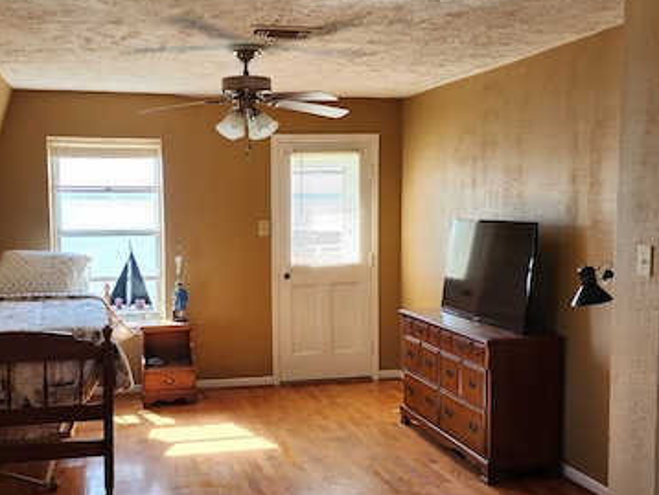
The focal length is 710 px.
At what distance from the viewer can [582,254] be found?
3821mm

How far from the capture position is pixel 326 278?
591 cm

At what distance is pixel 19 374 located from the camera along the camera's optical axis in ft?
11.0

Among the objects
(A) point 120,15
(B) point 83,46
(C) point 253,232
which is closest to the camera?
(A) point 120,15

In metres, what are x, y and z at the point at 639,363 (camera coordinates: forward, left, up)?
(2.72, -1.13, -0.43)

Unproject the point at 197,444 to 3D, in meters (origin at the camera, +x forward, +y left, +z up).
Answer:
(4.37, 0.83, -1.24)

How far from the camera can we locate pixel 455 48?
3947 mm

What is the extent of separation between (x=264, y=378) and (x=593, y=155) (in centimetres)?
319

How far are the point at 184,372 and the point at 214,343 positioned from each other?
0.53m

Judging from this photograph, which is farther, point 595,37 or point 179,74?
point 179,74

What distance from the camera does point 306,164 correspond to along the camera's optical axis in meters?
5.80

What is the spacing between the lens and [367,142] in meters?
5.92

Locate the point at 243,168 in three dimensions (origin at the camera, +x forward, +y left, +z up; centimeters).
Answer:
(564, 69, 63)

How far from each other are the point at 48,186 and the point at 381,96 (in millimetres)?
2713

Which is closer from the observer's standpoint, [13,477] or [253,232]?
[13,477]

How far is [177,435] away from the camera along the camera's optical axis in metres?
4.53

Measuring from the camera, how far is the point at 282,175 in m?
5.74

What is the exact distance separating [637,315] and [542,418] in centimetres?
141

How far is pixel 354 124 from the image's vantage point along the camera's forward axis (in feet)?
19.2

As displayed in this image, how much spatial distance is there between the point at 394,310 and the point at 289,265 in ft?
3.29

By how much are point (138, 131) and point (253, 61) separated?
160cm

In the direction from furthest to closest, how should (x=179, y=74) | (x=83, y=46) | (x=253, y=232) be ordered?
(x=253, y=232), (x=179, y=74), (x=83, y=46)

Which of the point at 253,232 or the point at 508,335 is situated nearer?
the point at 508,335
